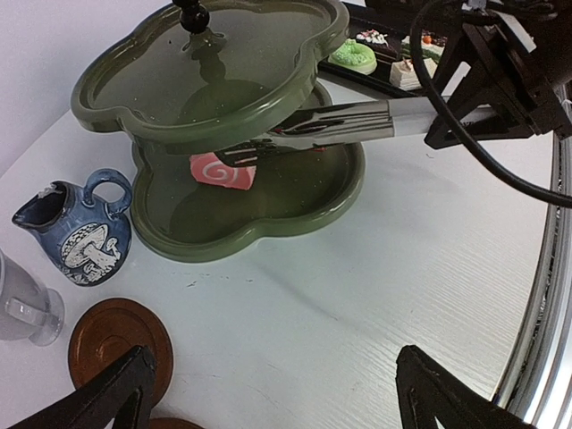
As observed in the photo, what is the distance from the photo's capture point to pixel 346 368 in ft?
0.687

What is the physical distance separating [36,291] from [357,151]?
35.0 cm

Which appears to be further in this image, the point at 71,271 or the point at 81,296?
the point at 81,296

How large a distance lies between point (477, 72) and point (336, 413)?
25.1 cm

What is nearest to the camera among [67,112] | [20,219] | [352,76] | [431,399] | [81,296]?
[431,399]

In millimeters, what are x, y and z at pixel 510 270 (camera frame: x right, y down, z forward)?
(225, 59, 230)

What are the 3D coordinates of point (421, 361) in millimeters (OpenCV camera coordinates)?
(44, 46, 78)

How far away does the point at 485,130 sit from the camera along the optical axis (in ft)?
0.578

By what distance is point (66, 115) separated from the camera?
0.435 metres

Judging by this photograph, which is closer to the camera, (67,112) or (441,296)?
(441,296)

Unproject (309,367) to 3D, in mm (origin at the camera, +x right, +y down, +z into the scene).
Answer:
(25, 123, 213)

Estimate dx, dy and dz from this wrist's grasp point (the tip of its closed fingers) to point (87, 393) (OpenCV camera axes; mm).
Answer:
(-49, -5, -35)

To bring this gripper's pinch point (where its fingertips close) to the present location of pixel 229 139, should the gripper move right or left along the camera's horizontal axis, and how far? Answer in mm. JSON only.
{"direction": "left", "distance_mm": 25}

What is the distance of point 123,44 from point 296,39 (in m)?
0.170

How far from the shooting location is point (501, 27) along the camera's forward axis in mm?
122

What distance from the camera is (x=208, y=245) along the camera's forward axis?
0.881ft

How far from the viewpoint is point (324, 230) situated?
0.901 feet

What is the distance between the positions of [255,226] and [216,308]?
0.081m

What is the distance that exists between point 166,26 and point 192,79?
12.1 cm

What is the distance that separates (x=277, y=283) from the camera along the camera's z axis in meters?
0.253

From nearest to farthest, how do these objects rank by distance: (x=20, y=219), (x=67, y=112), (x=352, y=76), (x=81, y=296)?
1. (x=20, y=219)
2. (x=81, y=296)
3. (x=352, y=76)
4. (x=67, y=112)

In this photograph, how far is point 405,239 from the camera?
26.1 cm

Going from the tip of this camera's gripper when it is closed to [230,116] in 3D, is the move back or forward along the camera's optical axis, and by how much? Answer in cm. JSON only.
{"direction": "forward", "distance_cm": 6.1}

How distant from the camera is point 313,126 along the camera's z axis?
0.223m

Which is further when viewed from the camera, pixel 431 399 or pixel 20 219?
pixel 20 219

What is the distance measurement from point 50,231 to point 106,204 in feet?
0.213

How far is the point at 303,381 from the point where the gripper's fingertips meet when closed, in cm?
14.1
